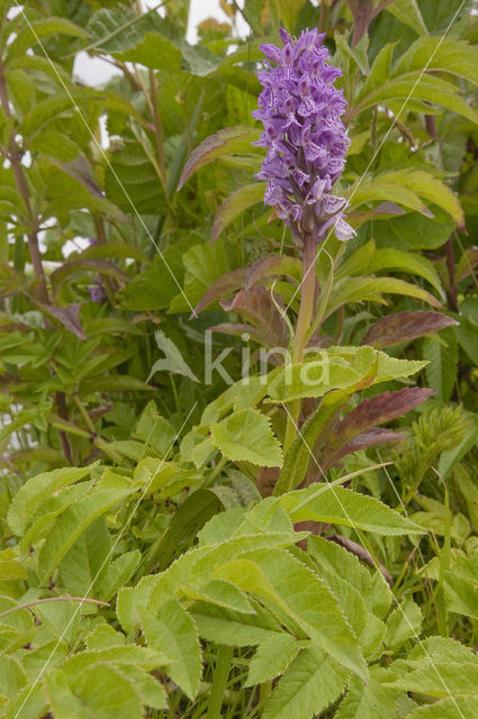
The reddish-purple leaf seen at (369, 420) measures 2.3cm across.
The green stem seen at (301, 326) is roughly 0.6cm across.
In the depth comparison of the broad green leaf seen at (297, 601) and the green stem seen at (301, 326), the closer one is the broad green leaf.
